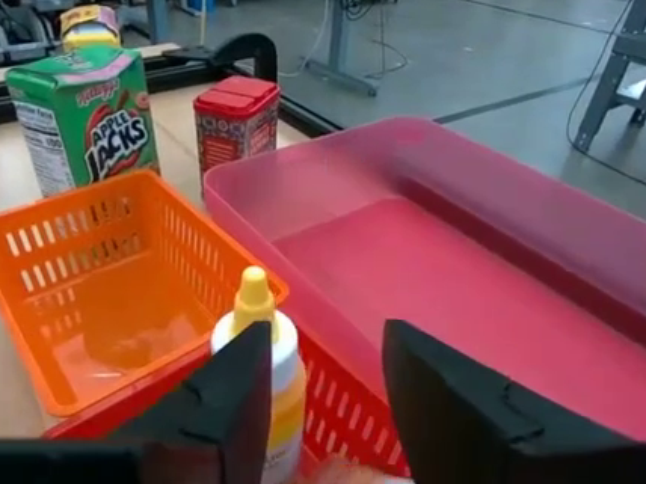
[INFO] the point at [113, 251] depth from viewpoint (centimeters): 30.8
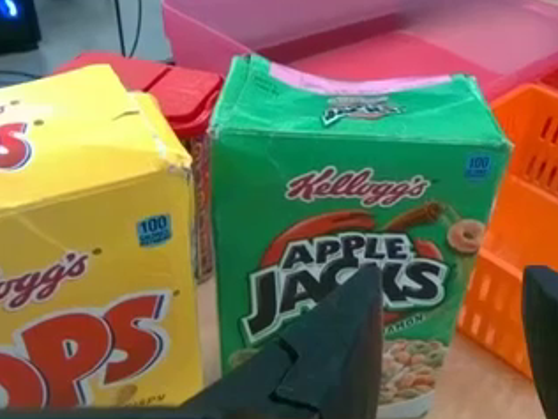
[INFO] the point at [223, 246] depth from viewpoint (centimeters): 15.1
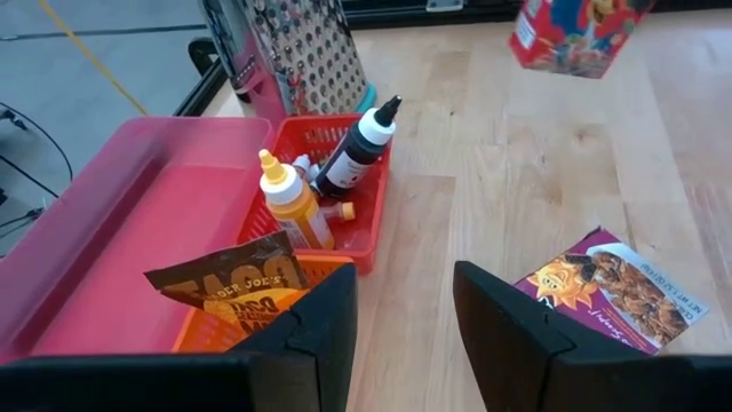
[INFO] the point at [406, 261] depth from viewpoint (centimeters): 31.1
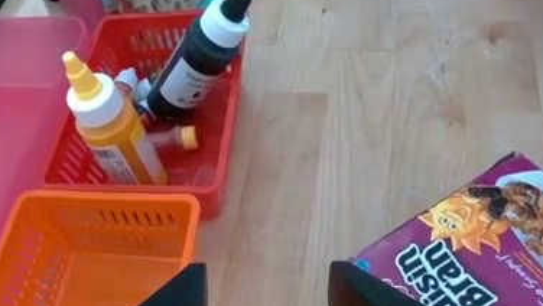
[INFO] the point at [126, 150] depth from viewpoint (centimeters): 26.5
